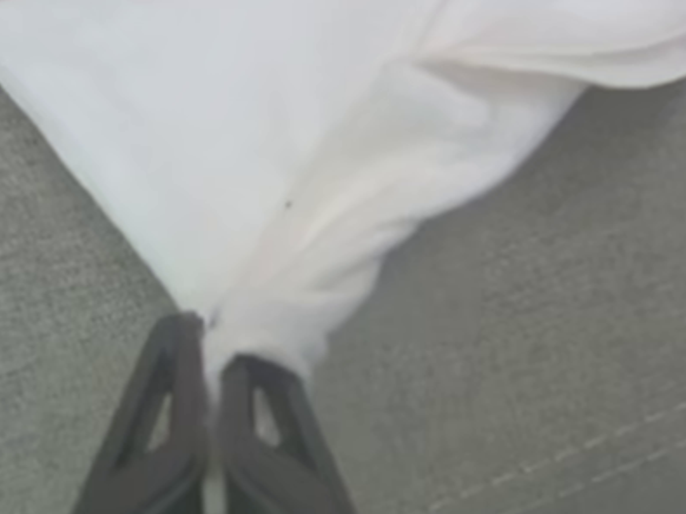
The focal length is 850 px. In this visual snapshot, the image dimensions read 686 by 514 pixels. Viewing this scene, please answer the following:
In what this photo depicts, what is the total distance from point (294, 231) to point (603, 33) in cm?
6.4

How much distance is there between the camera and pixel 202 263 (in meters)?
0.138

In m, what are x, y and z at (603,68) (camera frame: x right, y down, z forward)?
(0.044, -0.032, 0.150)

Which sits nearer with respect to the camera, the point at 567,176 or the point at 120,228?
the point at 120,228

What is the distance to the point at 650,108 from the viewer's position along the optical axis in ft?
0.549

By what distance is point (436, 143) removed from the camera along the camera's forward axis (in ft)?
0.476

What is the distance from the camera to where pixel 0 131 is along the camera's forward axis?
141 millimetres

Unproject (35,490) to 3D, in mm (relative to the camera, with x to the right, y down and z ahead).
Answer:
(-49, 37, 131)

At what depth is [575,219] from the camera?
15.8cm

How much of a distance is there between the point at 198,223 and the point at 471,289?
0.160 ft

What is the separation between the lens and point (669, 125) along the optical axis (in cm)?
16.8

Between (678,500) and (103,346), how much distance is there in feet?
0.357

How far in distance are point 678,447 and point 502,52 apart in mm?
78

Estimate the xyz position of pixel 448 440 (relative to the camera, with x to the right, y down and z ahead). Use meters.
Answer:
(0.018, 0.032, 0.149)

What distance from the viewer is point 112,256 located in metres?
0.140

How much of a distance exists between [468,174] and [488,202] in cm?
1.0

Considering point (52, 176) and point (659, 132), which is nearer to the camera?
point (52, 176)

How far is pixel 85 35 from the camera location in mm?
144

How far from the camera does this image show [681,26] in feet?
0.506

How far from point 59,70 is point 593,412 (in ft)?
0.364
